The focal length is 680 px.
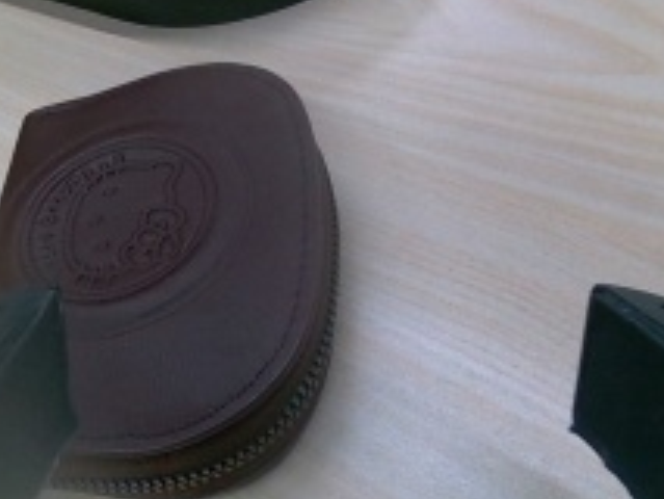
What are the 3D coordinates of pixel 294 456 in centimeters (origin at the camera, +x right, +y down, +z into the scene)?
(-0.8, 4.5, 14.6)

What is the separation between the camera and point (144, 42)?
9.21 inches

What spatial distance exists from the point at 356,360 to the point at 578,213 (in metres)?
0.064

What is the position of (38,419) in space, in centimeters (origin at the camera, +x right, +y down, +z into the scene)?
(-3.8, 2.2, 8.3)

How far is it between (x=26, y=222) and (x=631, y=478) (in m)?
0.138

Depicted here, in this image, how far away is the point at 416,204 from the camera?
178mm

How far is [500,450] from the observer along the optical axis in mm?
141

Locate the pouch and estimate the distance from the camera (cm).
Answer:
(179,263), 14.5 cm

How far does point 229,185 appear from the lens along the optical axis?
15.5 cm

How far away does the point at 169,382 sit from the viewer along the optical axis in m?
0.129

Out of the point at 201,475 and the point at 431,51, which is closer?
the point at 201,475

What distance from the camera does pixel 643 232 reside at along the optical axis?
163 mm

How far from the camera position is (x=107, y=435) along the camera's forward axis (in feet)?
0.407

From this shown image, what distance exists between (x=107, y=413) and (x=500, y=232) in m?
0.100

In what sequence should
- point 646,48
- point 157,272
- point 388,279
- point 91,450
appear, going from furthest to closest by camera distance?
point 646,48
point 388,279
point 157,272
point 91,450

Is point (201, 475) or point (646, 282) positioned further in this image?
point (646, 282)

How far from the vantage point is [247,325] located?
13.4cm

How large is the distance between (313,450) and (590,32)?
0.140 meters
